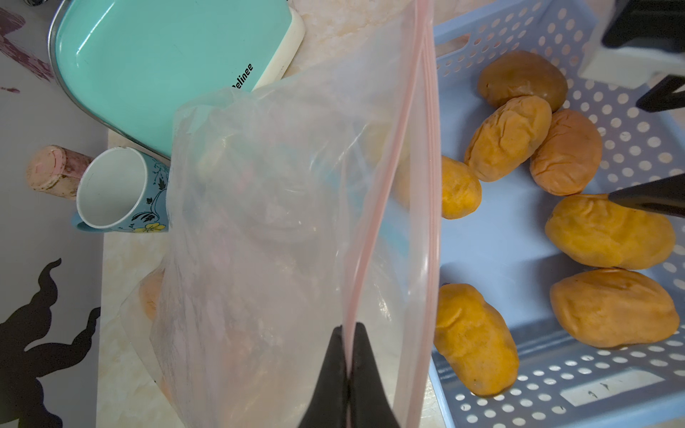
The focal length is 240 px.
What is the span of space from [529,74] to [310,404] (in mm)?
330

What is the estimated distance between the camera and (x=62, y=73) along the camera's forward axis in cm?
18.4

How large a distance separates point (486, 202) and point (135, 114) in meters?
0.374

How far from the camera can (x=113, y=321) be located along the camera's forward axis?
0.315 meters

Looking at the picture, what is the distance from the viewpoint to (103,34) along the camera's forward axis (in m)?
0.184

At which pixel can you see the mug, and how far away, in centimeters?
[111,185], 25.5 centimeters

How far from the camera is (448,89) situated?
0.314m

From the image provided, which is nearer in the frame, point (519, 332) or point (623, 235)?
point (623, 235)

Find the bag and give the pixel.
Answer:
(282, 207)

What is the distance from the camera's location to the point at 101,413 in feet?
0.952

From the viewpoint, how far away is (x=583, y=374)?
20.2cm

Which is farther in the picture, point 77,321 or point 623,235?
point 77,321

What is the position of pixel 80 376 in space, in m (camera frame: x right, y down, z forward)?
(-0.370, 0.224, 0.334)

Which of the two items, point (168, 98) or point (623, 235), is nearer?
point (623, 235)

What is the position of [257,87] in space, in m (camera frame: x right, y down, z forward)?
(-0.117, -0.146, 0.317)

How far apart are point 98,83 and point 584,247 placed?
43.9 cm

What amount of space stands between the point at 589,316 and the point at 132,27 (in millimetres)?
436

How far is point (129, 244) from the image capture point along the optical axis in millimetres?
337

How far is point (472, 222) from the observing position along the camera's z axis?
276mm
